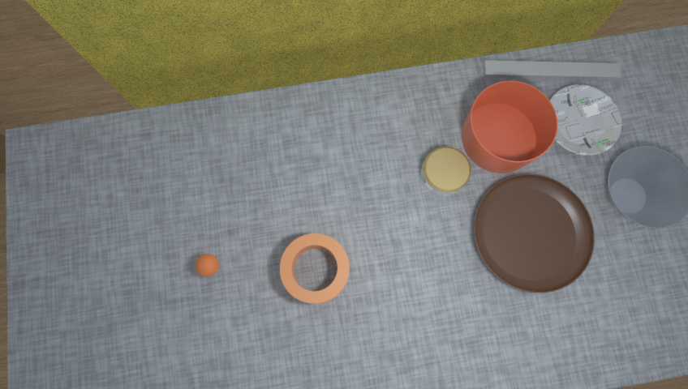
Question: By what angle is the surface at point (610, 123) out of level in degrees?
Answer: 30

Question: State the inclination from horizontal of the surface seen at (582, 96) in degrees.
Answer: 28

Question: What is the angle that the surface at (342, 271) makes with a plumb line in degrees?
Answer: 90

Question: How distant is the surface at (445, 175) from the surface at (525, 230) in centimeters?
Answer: 17

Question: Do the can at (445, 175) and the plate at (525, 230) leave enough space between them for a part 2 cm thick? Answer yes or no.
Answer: Yes.

